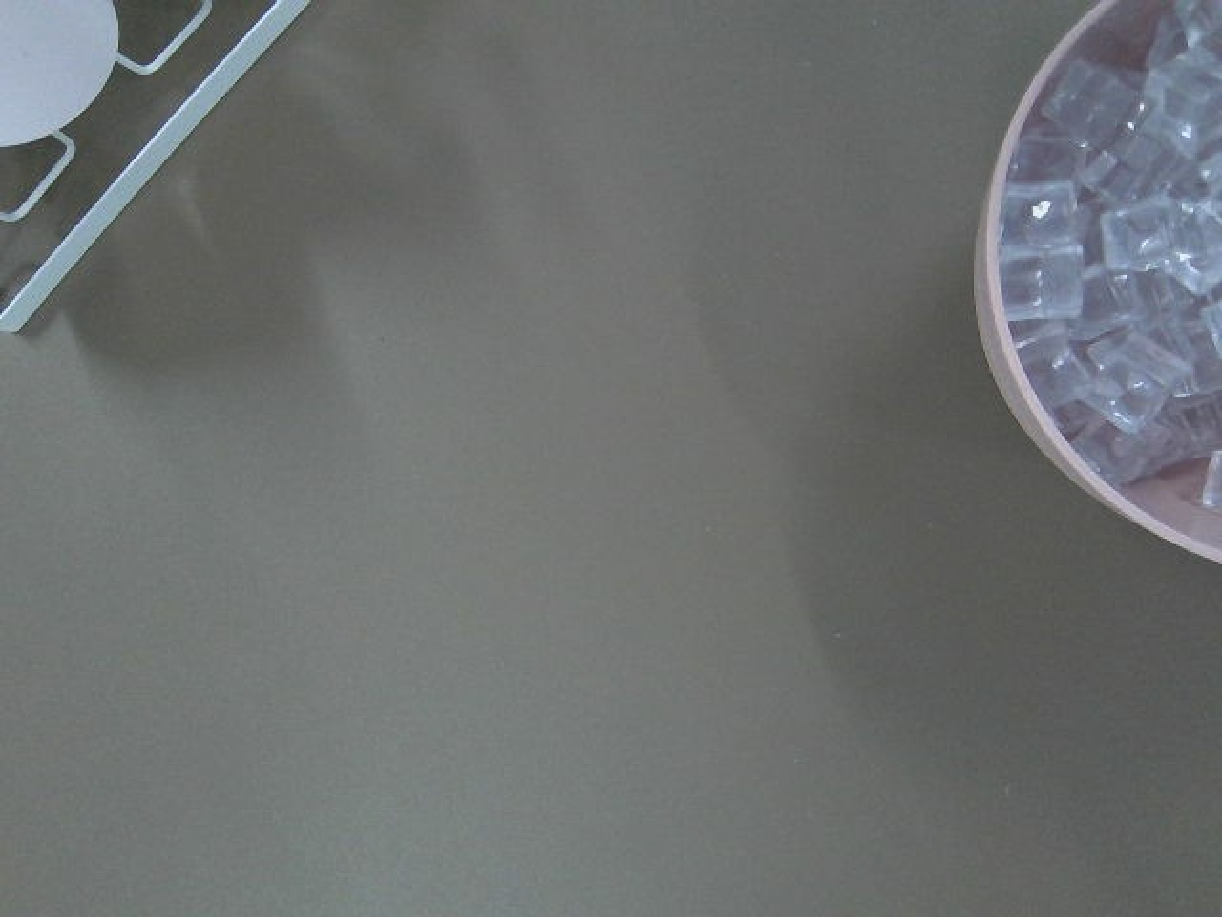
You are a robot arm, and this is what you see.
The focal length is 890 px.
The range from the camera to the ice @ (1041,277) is 28cm.
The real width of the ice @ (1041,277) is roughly 3cm.
